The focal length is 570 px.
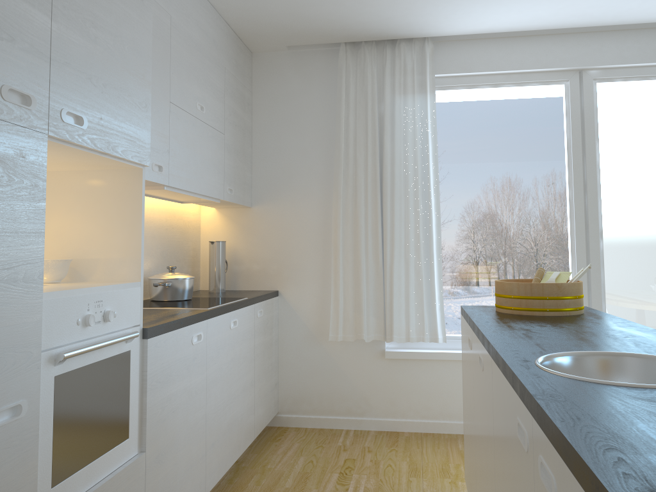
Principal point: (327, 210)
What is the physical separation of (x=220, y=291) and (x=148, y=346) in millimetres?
1821

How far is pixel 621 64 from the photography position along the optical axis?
3.81 metres

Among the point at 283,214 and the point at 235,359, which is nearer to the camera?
the point at 235,359

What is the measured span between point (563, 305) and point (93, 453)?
73.6 inches

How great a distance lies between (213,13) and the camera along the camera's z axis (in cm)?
341

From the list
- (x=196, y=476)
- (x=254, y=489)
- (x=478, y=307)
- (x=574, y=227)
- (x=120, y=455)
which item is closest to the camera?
(x=120, y=455)

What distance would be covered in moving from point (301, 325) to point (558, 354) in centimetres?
268

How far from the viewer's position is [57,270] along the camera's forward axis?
2.00 meters

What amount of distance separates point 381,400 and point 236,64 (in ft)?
8.20

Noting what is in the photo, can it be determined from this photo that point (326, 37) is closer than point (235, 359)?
No

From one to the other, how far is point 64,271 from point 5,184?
0.73 m

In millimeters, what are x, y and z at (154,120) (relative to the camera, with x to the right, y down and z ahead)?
(-801, -413, 2620)

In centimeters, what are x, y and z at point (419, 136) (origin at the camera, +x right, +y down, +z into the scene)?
(64, -51, 394)

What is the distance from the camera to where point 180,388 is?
7.77 feet

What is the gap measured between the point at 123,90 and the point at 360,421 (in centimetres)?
285

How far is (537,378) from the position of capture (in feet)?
4.03

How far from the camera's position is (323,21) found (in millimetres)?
3649

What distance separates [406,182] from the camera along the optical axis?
3888 mm

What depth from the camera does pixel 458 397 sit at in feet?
12.5

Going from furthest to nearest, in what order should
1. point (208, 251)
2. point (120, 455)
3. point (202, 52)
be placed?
point (208, 251)
point (202, 52)
point (120, 455)

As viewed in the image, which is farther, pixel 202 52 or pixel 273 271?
pixel 273 271

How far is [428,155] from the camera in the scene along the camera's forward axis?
389 centimetres

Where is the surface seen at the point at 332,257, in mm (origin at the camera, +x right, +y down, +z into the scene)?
(29, 332, 3957)
